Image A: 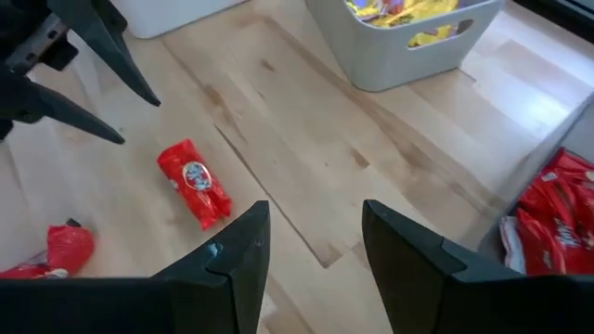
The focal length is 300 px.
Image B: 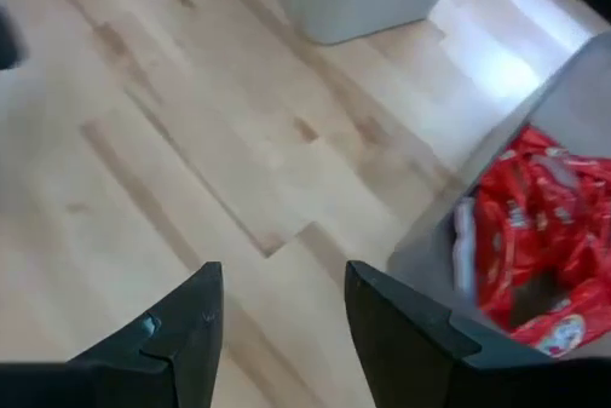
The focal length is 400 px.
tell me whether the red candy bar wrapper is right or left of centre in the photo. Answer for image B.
right
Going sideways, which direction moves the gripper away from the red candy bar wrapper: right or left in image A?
right
